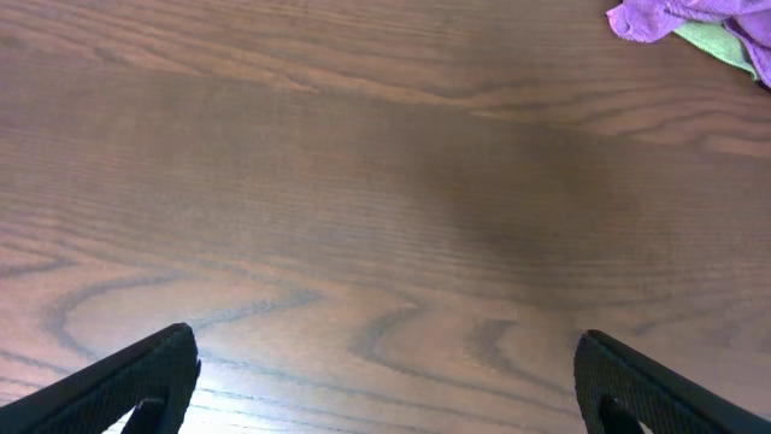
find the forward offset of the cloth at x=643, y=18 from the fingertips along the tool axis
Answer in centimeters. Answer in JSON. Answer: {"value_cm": 35.4}
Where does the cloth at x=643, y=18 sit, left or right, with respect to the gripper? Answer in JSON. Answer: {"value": "right"}
